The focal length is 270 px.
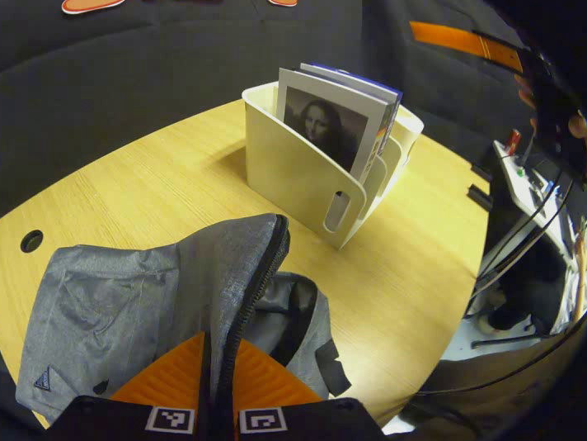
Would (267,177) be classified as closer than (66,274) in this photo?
No

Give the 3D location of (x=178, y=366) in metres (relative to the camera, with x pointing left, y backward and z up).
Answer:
(0.044, -0.088, -0.071)

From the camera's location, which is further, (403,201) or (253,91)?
(403,201)

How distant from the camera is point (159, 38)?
0.374 m

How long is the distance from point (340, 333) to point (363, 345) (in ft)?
0.138

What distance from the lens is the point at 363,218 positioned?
0.459m

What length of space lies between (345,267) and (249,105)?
30.6 cm

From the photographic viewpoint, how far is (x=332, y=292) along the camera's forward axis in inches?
14.48

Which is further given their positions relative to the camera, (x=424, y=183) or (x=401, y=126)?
(x=424, y=183)

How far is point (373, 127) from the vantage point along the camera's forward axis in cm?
30.2

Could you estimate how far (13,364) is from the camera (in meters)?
0.155

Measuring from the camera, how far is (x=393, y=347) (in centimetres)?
32.7

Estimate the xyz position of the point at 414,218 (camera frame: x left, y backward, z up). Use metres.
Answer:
(-0.254, -0.508, 0.007)

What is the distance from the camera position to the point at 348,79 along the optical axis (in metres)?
0.344

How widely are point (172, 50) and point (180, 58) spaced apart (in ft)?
0.111

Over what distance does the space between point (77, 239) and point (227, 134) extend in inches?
16.81

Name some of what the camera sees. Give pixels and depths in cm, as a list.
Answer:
- wooden table (180, 182): 45.5 cm
- books (332, 126): 33.8 cm
- cream bookshelf (299, 176): 37.9 cm
- grey schoolbag (113, 315): 23.3 cm

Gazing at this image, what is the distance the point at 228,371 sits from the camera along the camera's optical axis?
0.295 feet
